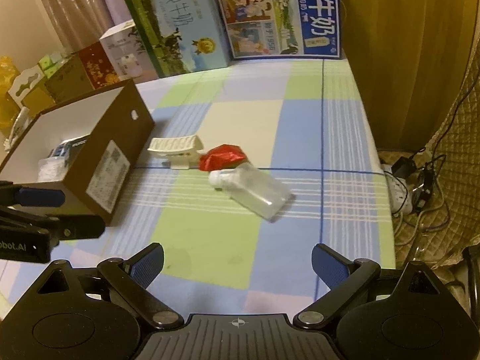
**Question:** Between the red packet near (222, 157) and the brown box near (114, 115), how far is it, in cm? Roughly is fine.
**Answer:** 20 centimeters

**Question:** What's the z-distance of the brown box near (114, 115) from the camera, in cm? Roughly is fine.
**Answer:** 36 centimeters

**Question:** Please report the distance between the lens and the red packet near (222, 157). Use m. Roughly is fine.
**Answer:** 0.35 meters

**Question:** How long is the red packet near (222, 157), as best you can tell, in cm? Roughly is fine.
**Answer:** 7 centimeters

